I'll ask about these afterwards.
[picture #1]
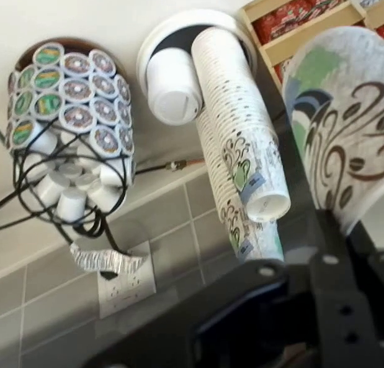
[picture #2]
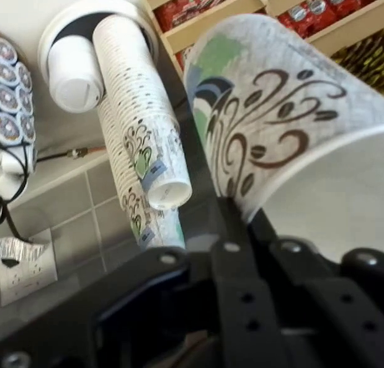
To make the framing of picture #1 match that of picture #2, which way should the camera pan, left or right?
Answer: right
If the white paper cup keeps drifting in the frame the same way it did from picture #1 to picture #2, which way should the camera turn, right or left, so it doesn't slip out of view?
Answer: left
